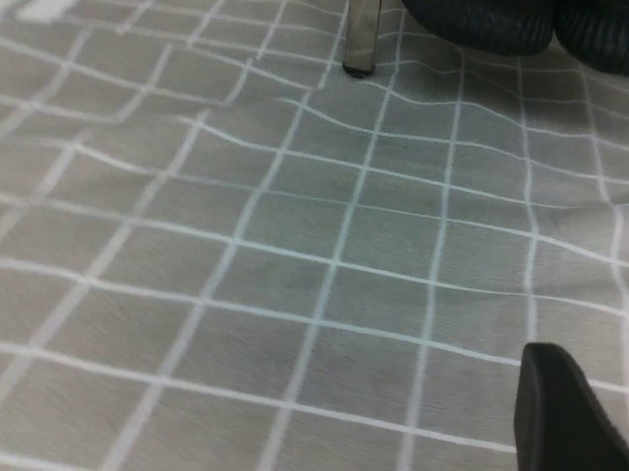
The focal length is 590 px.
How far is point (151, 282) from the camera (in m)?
0.25
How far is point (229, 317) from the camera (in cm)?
24.4
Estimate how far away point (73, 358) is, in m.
0.22
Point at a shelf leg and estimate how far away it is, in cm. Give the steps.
Pixel: (362, 39)
Edge pixels: (344, 37), (377, 39)
Size in pixels = √((377 - 344)² + (39 - 37)²) = 33 px
True size ≈ 2.1 cm
Depth = focal length × true size / size in pixels = 590 × 2.1 / 33 = 37.5 cm
